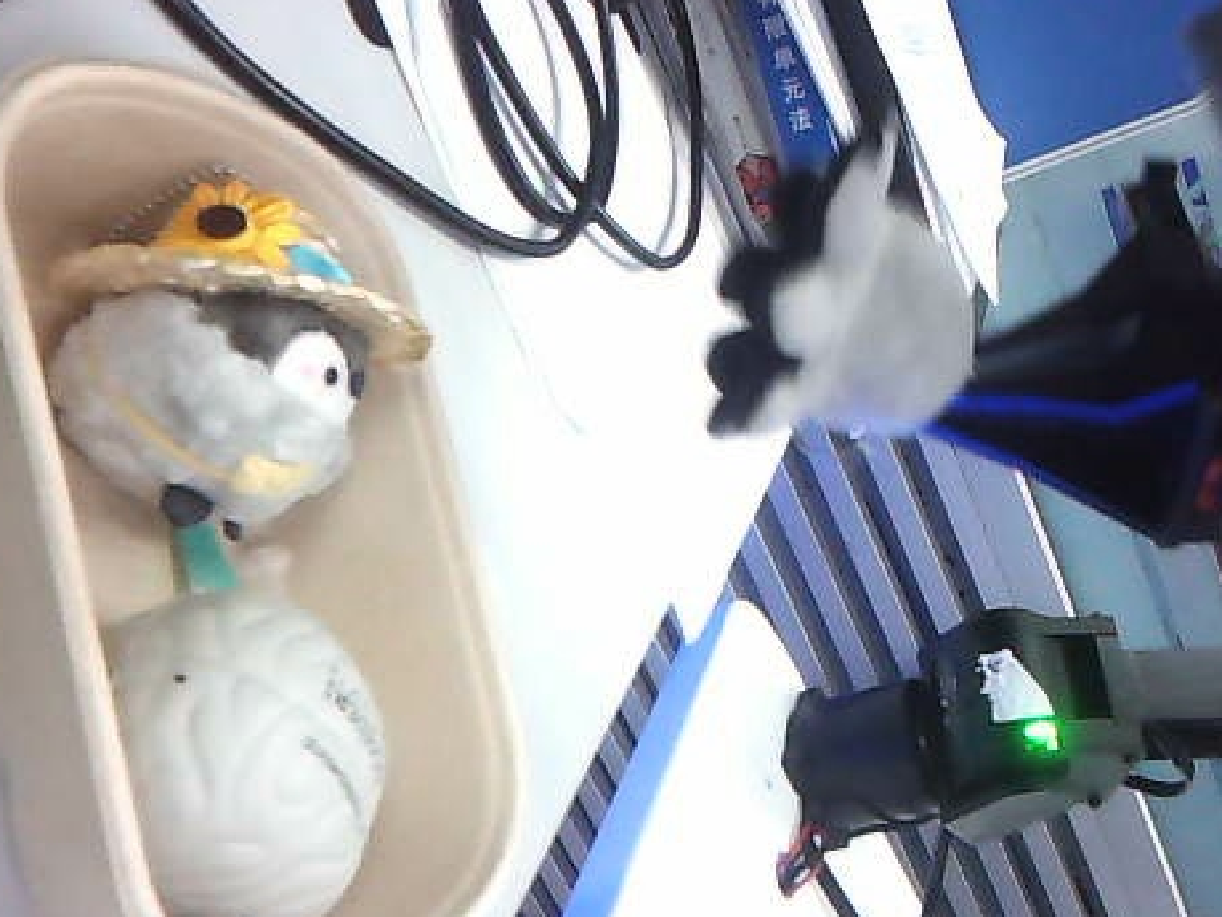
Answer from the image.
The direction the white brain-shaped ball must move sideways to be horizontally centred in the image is right.
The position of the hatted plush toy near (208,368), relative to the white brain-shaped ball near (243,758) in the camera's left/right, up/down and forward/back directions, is 12 mm to the left, 71 mm up and 13 mm forward.
